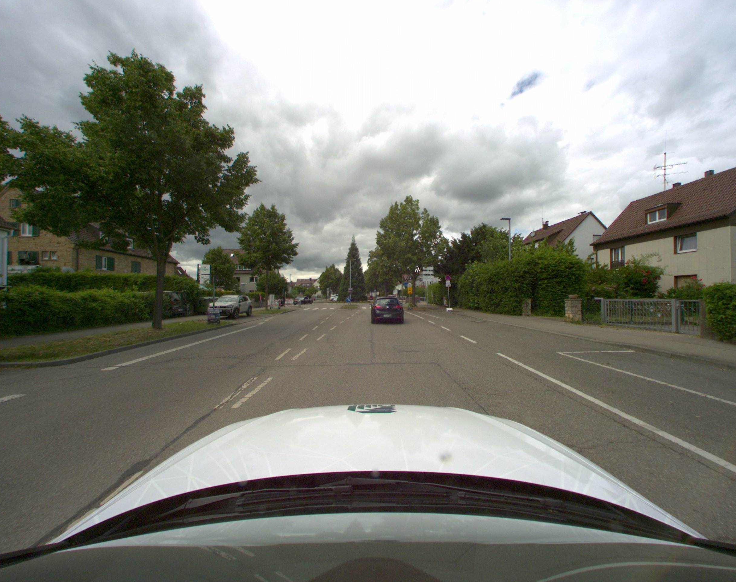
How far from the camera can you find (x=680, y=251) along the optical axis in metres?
21.3

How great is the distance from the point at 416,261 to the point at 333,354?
20728 millimetres

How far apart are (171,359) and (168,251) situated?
6989 millimetres

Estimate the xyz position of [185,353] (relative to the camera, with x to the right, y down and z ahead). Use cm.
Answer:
(-508, 171, 812)

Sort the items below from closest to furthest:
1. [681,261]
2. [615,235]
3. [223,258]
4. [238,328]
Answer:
[238,328], [681,261], [615,235], [223,258]

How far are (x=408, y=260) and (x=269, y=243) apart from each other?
13.0 metres

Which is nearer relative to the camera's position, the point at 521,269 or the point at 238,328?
the point at 238,328

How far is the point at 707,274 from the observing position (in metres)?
19.5

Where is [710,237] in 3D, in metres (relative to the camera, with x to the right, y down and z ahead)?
(22.70, -3.50, 19.39)

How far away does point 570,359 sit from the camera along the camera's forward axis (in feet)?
21.6

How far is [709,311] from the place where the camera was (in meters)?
7.70

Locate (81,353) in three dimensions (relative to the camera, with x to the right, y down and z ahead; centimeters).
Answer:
(-775, 166, 789)

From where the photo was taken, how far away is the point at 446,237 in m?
27.2

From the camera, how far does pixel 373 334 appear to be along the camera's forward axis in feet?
37.0

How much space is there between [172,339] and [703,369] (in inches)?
581

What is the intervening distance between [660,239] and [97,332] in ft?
118

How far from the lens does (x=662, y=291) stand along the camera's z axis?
22302 mm

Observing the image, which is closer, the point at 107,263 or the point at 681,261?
the point at 681,261

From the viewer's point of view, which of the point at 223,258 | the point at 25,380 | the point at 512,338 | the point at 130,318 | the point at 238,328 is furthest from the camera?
the point at 223,258

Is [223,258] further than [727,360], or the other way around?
[223,258]

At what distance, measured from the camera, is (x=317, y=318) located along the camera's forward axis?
66.9 feet

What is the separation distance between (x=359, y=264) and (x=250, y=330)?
42030mm

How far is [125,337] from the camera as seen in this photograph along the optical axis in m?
10.7
